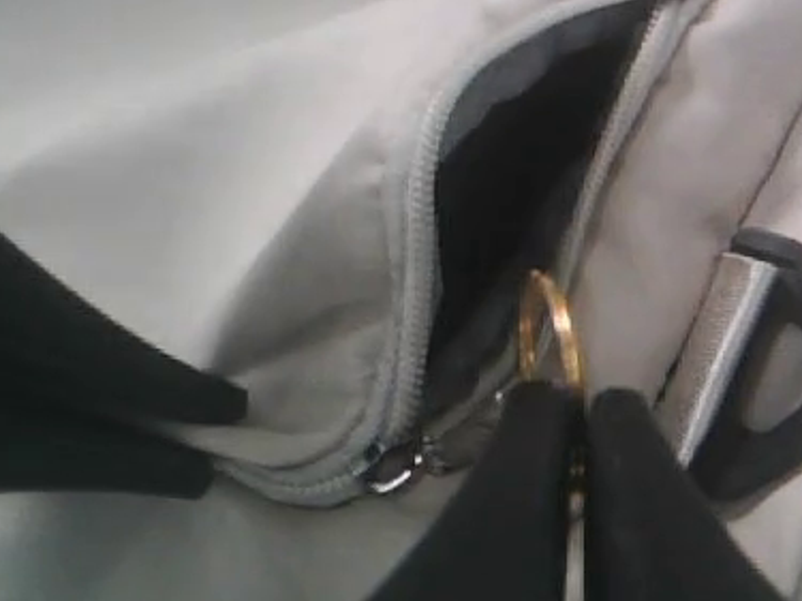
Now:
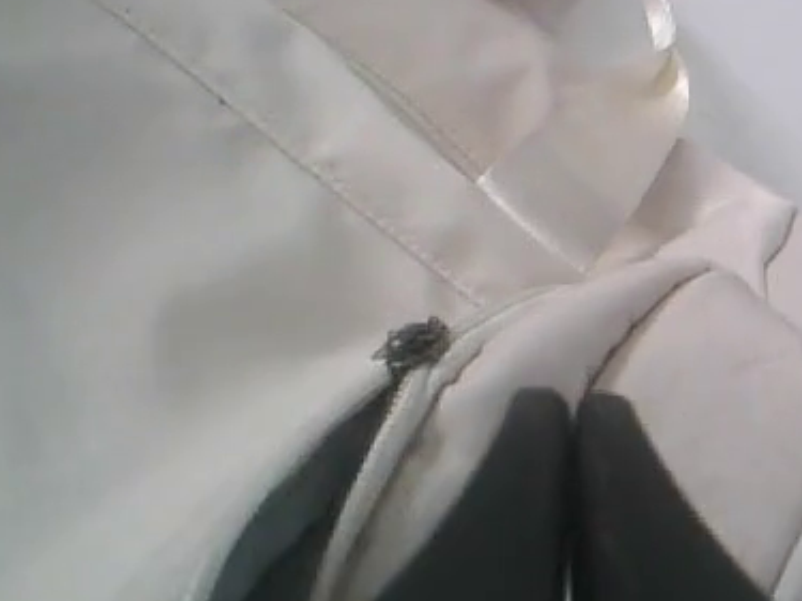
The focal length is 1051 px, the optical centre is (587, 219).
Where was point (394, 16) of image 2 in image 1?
out of view
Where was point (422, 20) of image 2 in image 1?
out of view
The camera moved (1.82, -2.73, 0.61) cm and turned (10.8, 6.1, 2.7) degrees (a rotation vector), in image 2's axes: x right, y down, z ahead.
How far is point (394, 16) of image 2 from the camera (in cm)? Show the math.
Match in image 1: out of view, so can't triangulate
Estimated depth ≈ 37.1 cm
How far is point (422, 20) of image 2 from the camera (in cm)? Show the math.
Match in image 1: out of view, so can't triangulate
Estimated depth ≈ 37.5 cm
